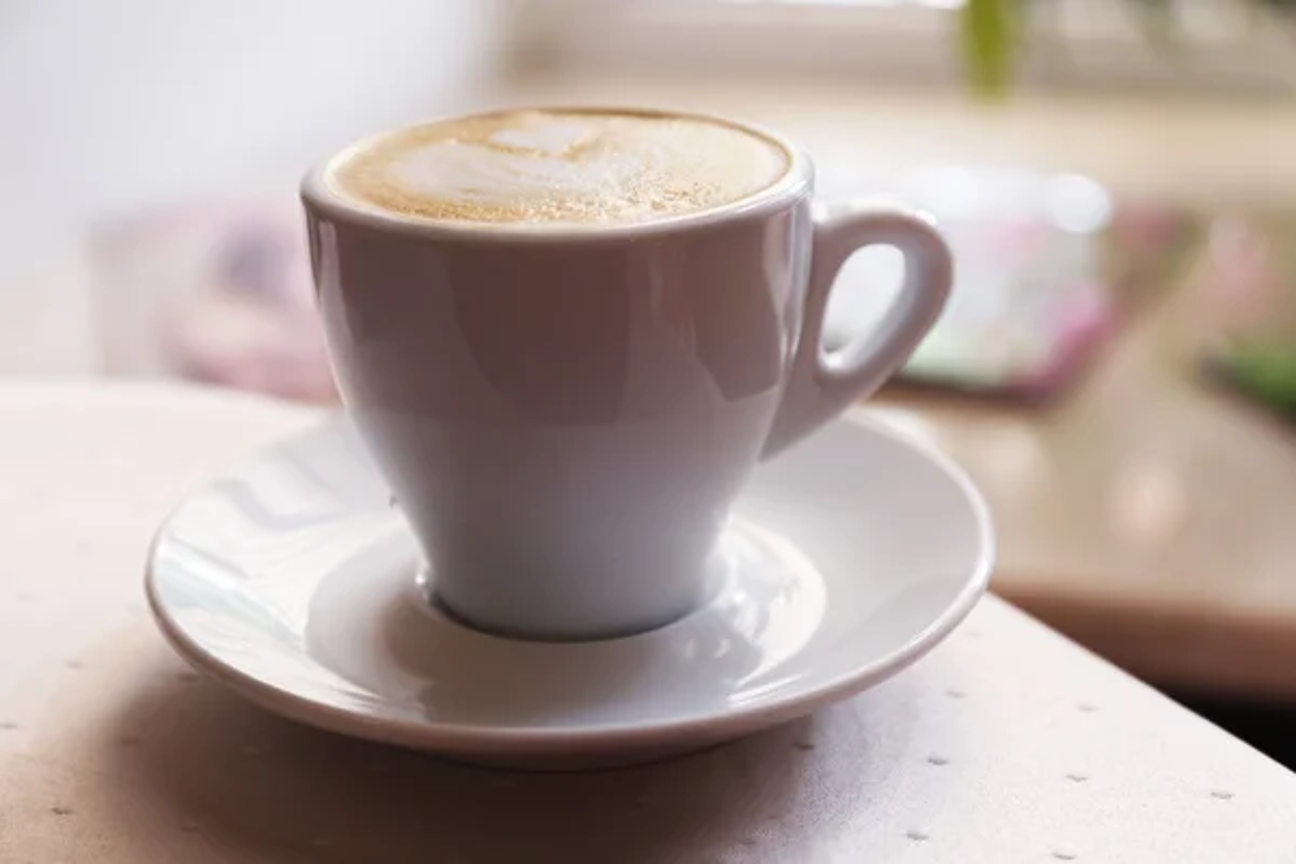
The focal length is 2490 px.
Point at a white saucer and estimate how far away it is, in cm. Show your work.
Position in the image: (627, 700)
Endpoints: (160, 623), (983, 590)
Apparent span = sqrt((983 - 160)**2 + (623 - 590)**2) = 824 px
Physical span ~ 15.2 cm
Depth = focal length * physical span / apparent span = 2490 * 15.2 / 824 = 45.9 cm
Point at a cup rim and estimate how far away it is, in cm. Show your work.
Position in the image: (560, 230)
Endpoints: (305, 204), (811, 182)
Apparent span = sqrt((811 - 305)**2 + (204 - 182)**2) = 506 px
Physical span ~ 8.9 cm
Depth = focal length * physical span / apparent span = 2490 * 8.9 / 506 = 43.8 cm
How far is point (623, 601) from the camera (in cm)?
45.9
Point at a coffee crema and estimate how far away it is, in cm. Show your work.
Position in the image: (562, 169)
Endpoints: (329, 173), (787, 160)
Apparent span = sqrt((787 - 329)**2 + (173 - 160)**2) = 458 px
Physical span ~ 8.5 cm
Depth = focal length * physical span / apparent span = 2490 * 8.5 / 458 = 46.2 cm
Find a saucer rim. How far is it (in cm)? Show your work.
Position in the image: (612, 731)
Endpoints: (184, 659), (968, 614)
Apparent span = sqrt((968 - 184)**2 + (659 - 614)**2) = 785 px
Physical span ~ 12.8 cm
Depth = focal length * physical span / apparent span = 2490 * 12.8 / 785 = 40.6 cm
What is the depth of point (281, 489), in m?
0.51
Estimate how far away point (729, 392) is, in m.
0.45
